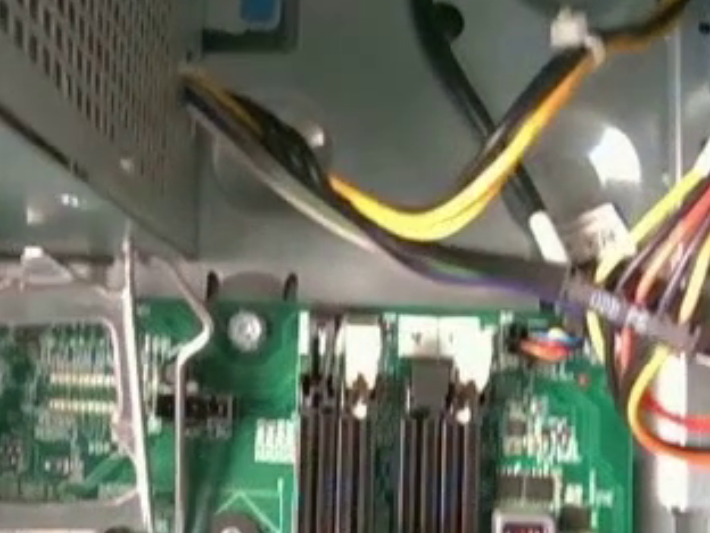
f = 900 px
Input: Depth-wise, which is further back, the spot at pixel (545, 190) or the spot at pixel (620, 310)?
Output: spot at pixel (545, 190)
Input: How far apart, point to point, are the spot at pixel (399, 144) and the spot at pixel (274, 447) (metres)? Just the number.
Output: 0.072
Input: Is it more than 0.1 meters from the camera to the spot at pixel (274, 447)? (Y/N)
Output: Y
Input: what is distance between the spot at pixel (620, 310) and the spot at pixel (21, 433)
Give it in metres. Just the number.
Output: 0.122
